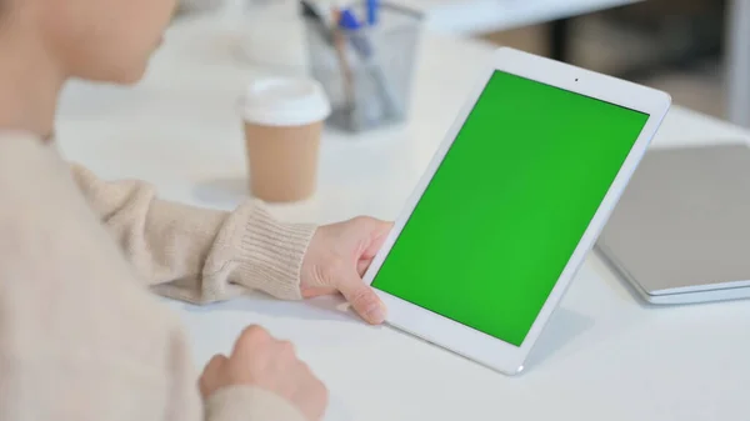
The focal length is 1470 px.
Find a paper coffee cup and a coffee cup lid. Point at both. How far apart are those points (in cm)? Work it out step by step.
Paper coffee cup: pixel (284, 136), depth ~ 133.7 cm
Coffee cup lid: pixel (285, 101), depth ~ 133.0 cm
Difference across the image ~ 3.1 cm
Depth difference = 133.7 - 133.0 = 0.7 cm
Total distance = sqrt(difference across the image**2 + depth difference**2) = sqrt(3.1**2 + 0.7**2) = 3.2 cm
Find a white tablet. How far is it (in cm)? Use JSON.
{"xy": [513, 206], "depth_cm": 117.8}
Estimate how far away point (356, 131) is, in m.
1.524
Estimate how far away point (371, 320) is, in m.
1.162
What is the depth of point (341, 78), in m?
1.534
